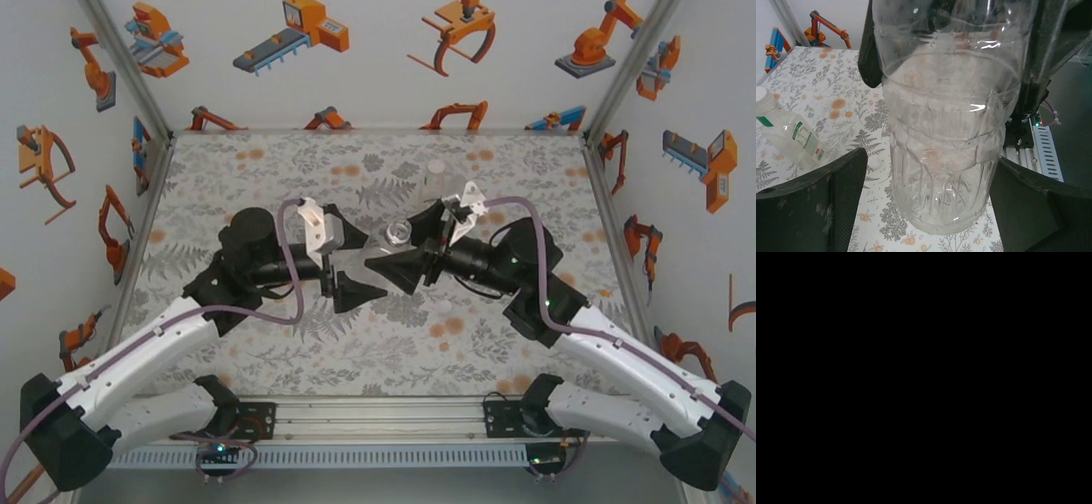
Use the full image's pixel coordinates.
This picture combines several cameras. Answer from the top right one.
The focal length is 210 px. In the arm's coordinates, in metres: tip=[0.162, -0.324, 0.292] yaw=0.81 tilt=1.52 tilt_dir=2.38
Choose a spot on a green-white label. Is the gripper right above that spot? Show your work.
Green-white label: at (795, 134)
Spot straight below the gripper: (923, 152)
Gap right in the image ≈ -0.246 m
Gap up in the image ≈ 0.138 m
Image right, in the arm's axes = (cos(yaw), sin(yaw)) = (cos(0.81), sin(0.81)) = (0.689, 0.724)
Image up, in the arm's axes = (-sin(yaw), cos(yaw)) = (-0.724, 0.689)
Move = gap right * image right + gap up * image up = -0.246 * (0.689, 0.724) + 0.138 * (-0.724, 0.689) = (-0.269, -0.083) m
New position = tip + move = (0.162, -0.324) + (-0.269, -0.083) = (-0.107, -0.407) m
Length of the move = sqrt((-0.269)^2 + (-0.083)^2) = 0.282 m
Lined up (within 0.02 m)? 0.282 >= 0.02, so no
